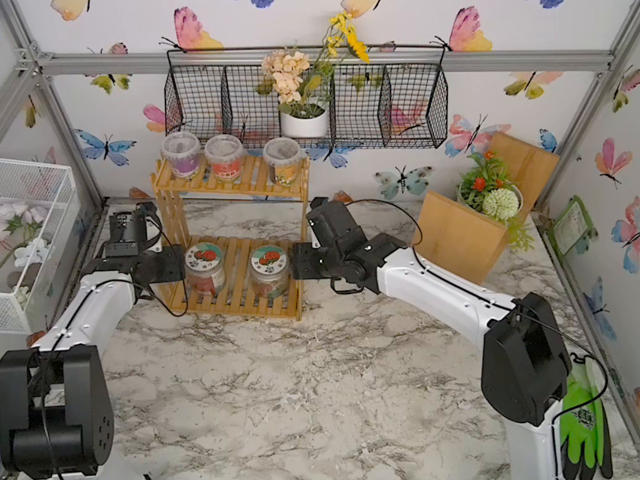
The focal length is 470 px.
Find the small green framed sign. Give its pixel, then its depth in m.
(575, 222), 1.121 m
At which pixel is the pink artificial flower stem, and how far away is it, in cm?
(12, 223), 75.4 cm
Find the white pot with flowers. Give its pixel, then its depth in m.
(299, 80), 0.837 m
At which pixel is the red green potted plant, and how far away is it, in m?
(487, 189), 0.938 m
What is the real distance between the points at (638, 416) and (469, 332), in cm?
64.4
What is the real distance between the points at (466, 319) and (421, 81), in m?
0.60
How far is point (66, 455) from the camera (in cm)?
46.2
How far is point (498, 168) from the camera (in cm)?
95.5
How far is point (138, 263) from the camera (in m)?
0.69
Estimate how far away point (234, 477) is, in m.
0.81
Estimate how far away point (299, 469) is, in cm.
82.1
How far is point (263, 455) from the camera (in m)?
0.83
